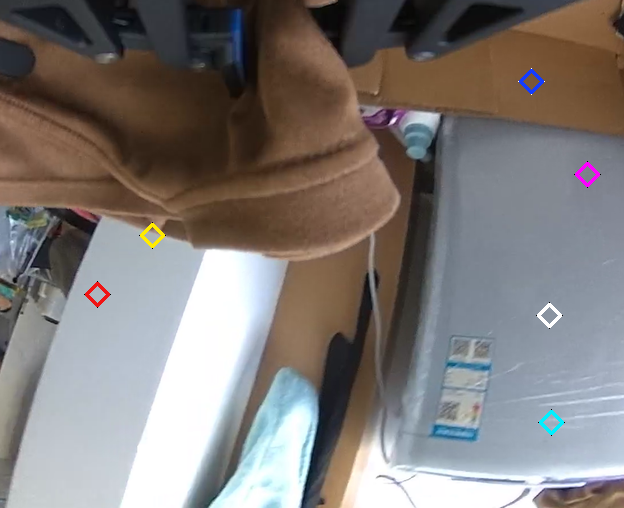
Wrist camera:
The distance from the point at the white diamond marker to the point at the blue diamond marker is 40 centimetres.
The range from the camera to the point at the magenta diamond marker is 59 centimetres.
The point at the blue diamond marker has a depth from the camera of 63 centimetres.
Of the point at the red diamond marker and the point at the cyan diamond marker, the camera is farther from the point at the red diamond marker.
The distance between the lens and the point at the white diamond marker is 54 centimetres.
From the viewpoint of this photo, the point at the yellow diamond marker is 62 centimetres away.
